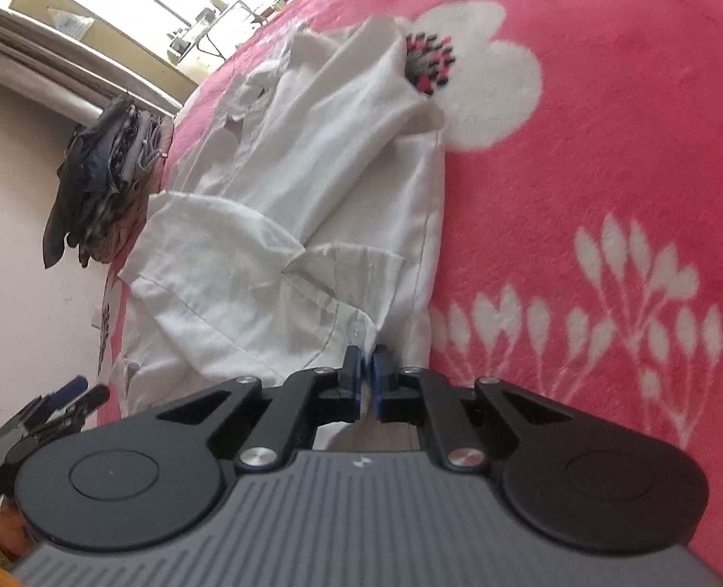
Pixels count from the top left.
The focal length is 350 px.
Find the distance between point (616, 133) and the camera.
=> Its depth is about 13 cm.
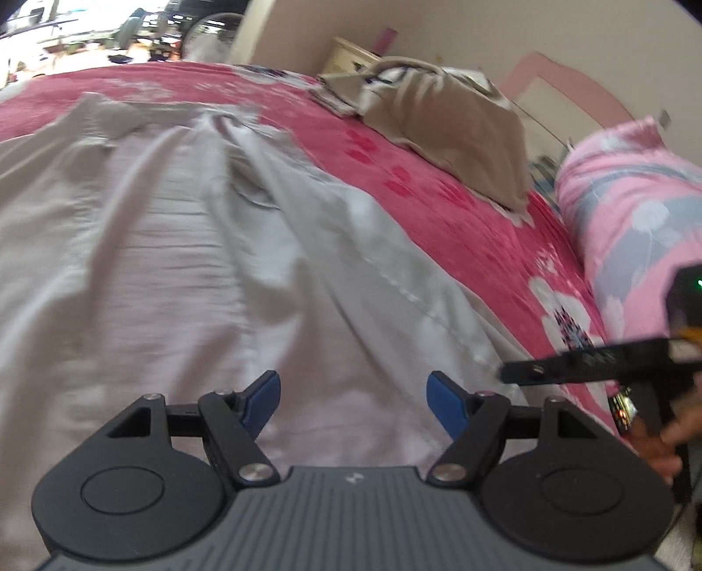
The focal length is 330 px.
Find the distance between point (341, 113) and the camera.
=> Its depth is about 57 cm.
